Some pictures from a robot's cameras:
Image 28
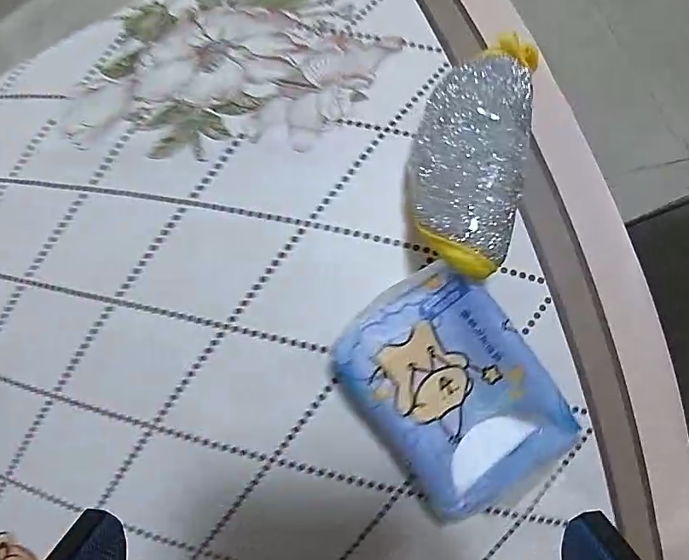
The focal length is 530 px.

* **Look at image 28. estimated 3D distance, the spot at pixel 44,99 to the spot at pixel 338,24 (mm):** 173
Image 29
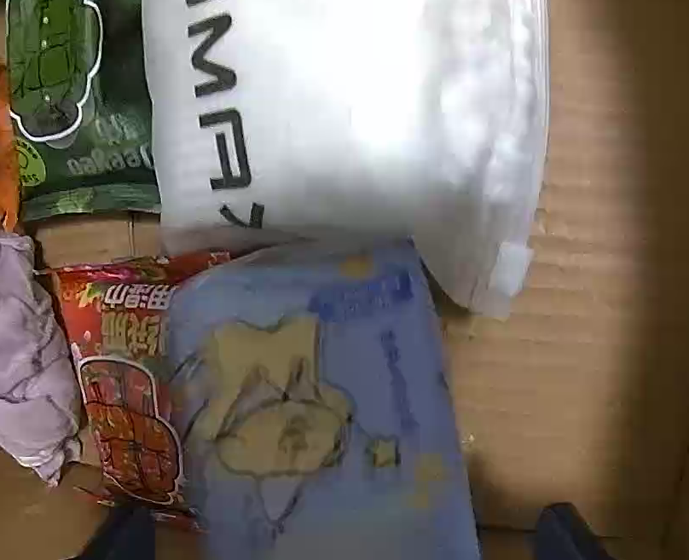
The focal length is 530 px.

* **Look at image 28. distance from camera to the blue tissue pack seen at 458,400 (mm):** 198
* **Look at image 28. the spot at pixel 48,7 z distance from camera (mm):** 612
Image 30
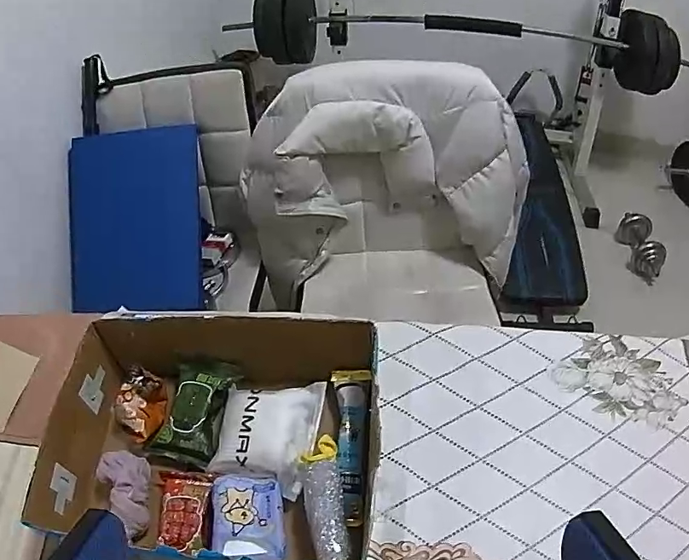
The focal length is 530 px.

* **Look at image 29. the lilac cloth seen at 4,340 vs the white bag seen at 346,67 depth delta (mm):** 61
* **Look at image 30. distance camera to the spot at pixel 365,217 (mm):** 1091
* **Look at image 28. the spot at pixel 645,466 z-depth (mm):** 213
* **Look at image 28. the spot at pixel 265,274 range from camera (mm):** 238
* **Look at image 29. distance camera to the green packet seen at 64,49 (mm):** 125
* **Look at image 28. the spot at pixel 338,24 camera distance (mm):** 258
